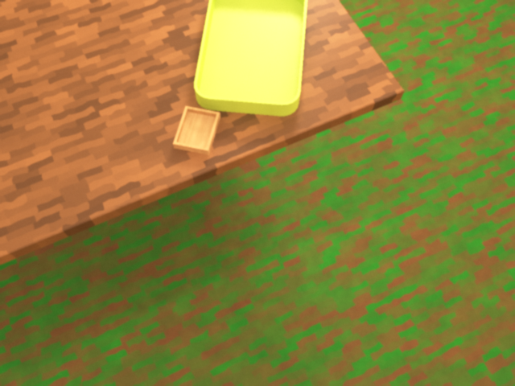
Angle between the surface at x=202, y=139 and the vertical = 90°
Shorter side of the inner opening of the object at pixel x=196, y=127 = 5.5 centimetres
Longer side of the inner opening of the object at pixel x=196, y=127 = 7.3 centimetres
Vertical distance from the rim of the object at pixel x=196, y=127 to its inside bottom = 1.1 centimetres
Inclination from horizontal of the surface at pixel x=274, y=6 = 0°
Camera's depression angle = 65°
